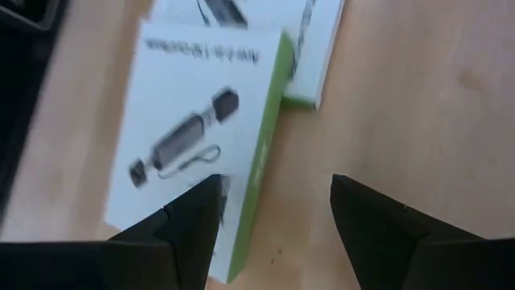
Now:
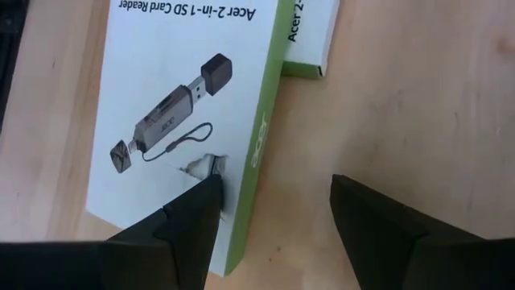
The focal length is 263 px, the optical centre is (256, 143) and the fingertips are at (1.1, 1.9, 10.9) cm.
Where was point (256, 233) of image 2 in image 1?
[258, 242]
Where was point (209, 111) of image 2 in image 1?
[218, 136]
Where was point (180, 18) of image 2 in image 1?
[197, 60]
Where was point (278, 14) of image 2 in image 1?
[278, 56]
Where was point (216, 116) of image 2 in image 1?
[224, 141]
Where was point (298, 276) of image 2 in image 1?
[297, 278]
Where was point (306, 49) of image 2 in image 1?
[302, 88]
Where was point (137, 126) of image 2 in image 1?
[153, 147]
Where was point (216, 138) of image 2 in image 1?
[223, 160]
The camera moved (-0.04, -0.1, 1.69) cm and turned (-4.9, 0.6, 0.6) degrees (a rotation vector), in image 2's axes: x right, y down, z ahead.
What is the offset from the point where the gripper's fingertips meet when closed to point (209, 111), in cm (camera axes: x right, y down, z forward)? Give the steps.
Same point in image 1: (218, 136)
Lens distortion: small
Corrected for the turn = (218, 136) rotated by (4.9, -0.6, -0.6) degrees = (215, 114)
Disparity in x = 215 - 209 = 6 px, too small to triangulate
Depth by eye ≈ 10.0 cm
Right of the camera = (x - centre x) * depth / focal length = (209 - 256) * 10.0 / 263 = -1.8 cm
Down from the camera = (y - centre y) * depth / focal length = (111 - 143) * 10.0 / 263 = -1.2 cm
From the fingertips = (right, down, depth) - fingertips = (-1.8, -1.2, 10.0) - (1.1, 1.9, 10.9) = (-2.9, -3.1, -0.9) cm
Between the fingers? no
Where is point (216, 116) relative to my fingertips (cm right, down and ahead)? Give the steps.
Same point in image 1: (224, 141)
Lens distortion: small
Corrected for the turn = (224, 141) rotated by (4.9, -0.6, -0.6) degrees = (221, 119)
Disparity in x = 221 - 216 = 5 px, too small to triangulate
Depth by eye ≈ 9.9 cm
Right of the camera = (x - centre x) * depth / focal length = (216 - 256) * 9.9 / 263 = -1.5 cm
Down from the camera = (y - centre y) * depth / focal length = (116 - 143) * 9.9 / 263 = -1.0 cm
From the fingertips = (right, down, depth) - fingertips = (-1.5, -1.0, 9.9) - (1.1, 1.9, 10.9) = (-2.6, -2.9, -1.0) cm
Between the fingers? no
